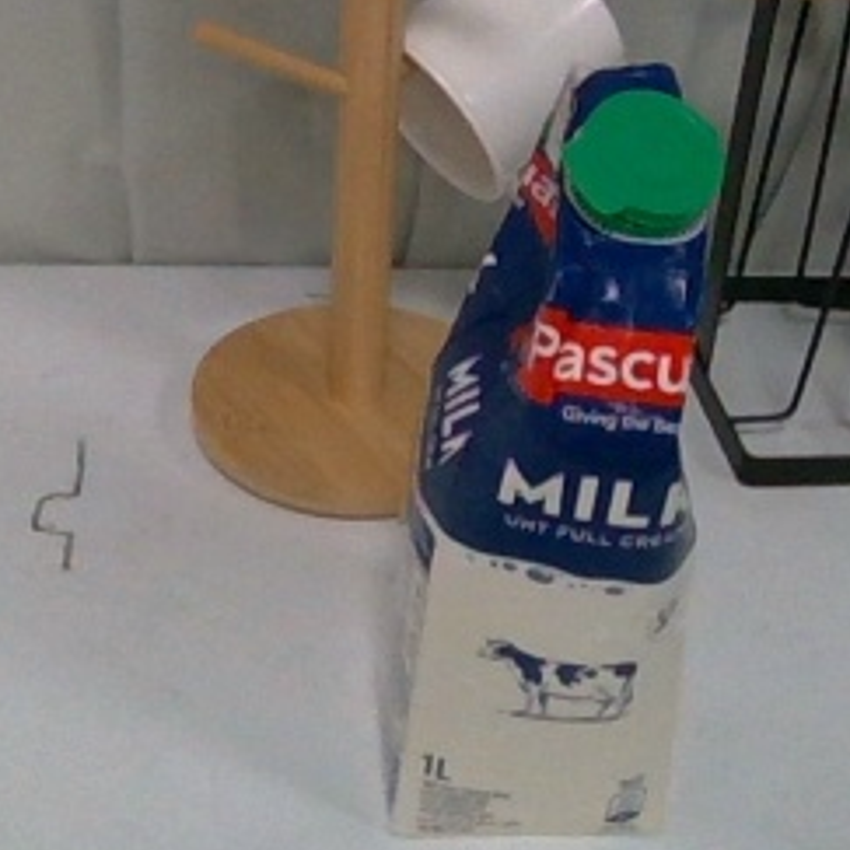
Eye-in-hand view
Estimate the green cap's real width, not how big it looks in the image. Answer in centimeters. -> 3.0 cm
